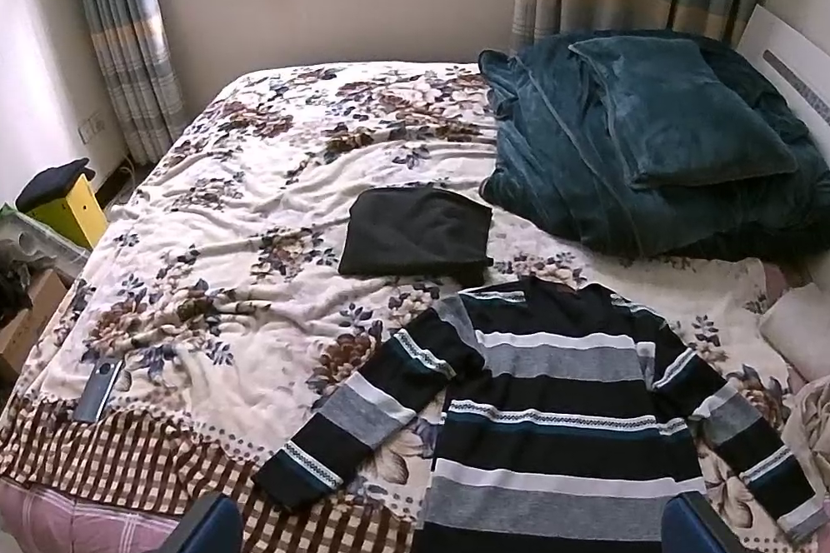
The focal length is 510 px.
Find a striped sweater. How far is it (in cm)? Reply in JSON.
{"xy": [553, 446], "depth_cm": 72.7}
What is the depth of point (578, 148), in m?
1.006
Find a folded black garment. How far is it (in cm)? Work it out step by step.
Pixel: (415, 236)
Edges: (348, 228), (488, 238)
Apparent size = √((488 − 348)² + (238 − 228)²) = 140 px
Actual size ≈ 28.1 cm
Distance = focal length × actual size / apparent size = 510 × 28.1 / 140 = 102.4 cm
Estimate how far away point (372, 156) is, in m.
1.179
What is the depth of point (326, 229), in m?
1.024
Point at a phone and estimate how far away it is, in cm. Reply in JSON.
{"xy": [97, 392], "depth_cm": 79.0}
